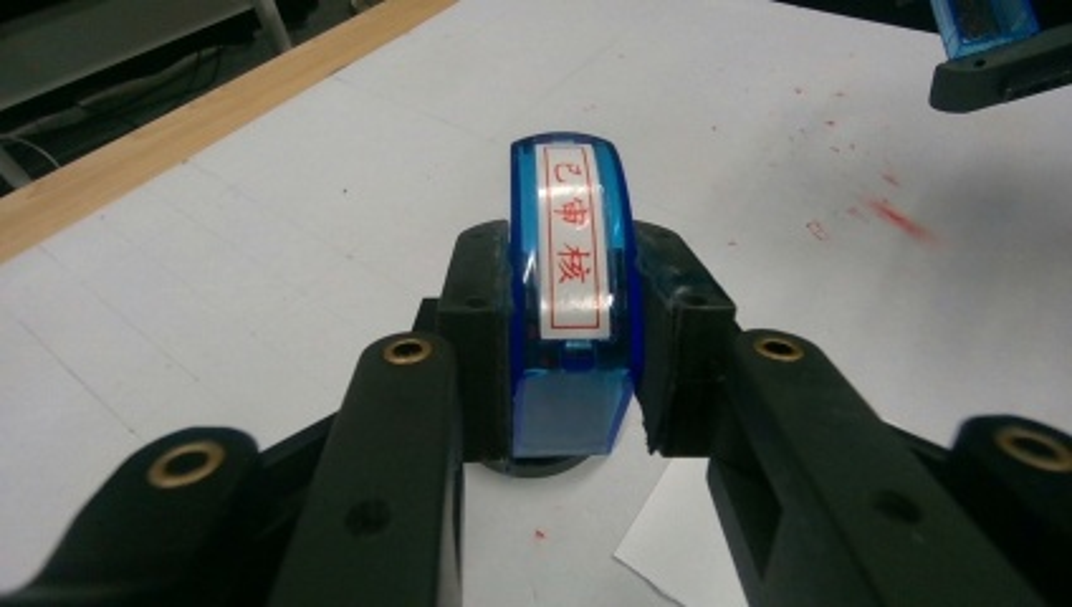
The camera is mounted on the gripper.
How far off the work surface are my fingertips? Approx. 12.2 centimetres
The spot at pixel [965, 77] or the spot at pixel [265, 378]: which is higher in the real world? The spot at pixel [965, 77]
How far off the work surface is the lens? Approx. 20.4 centimetres
